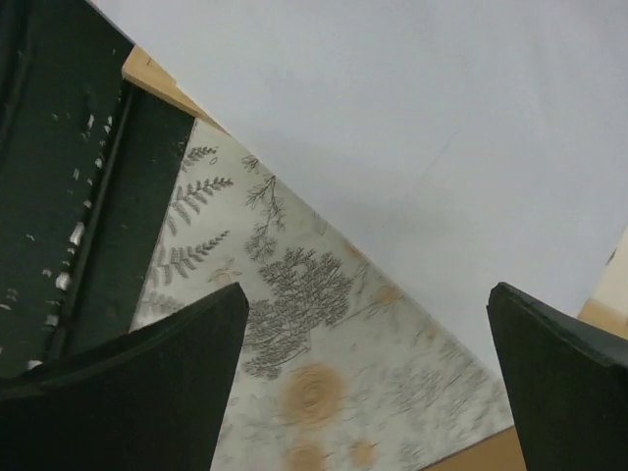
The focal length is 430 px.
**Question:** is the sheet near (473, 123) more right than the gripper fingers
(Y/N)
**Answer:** Y.

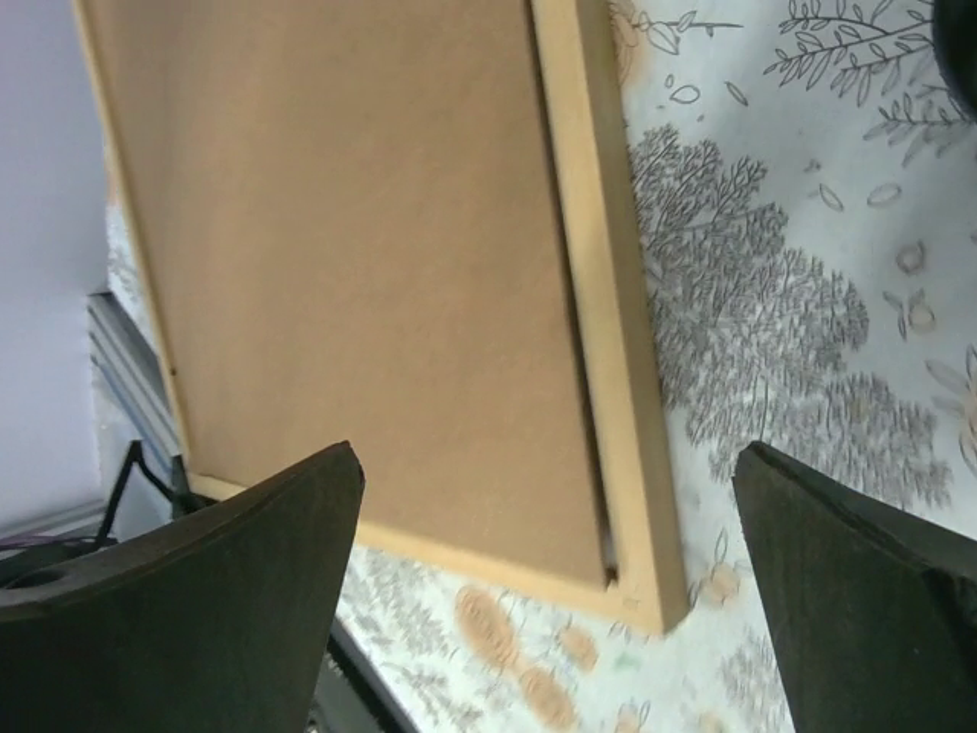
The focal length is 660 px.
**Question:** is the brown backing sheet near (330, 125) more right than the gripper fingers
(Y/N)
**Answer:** N.

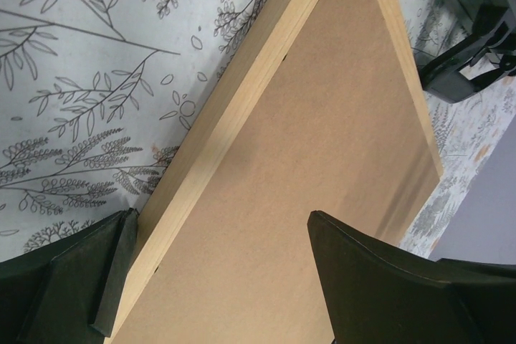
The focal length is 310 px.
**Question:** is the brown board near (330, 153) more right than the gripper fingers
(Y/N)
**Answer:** Y.

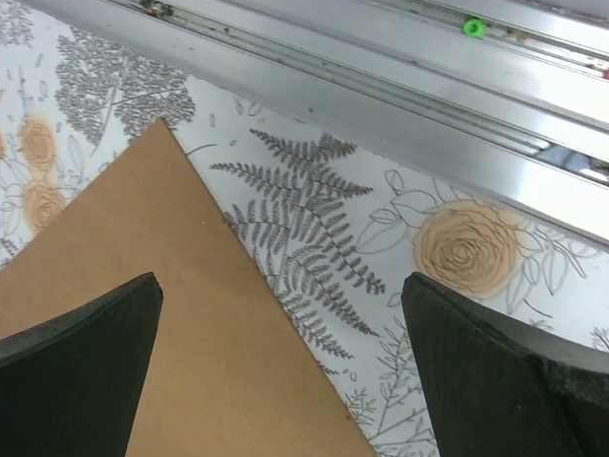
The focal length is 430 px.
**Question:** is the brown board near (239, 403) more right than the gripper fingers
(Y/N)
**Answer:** N.

